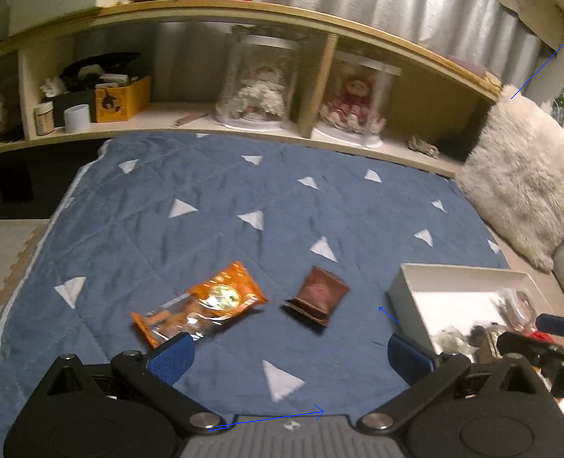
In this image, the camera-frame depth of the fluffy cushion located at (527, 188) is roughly fifty centimetres.
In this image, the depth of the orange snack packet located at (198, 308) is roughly twenty-six centimetres.
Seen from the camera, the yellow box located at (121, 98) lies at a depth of fifty-six centimetres.
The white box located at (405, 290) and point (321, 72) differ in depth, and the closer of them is the white box located at (405, 290).
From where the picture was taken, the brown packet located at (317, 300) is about thirty-two centimetres away.
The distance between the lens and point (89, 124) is fifty-six centimetres.
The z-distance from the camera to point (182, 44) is sixty-nine centimetres.
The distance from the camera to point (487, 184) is fifty-eight centimetres.
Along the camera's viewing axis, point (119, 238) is thirty-two centimetres out.
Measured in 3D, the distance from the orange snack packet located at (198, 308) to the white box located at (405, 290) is twenty-four centimetres.
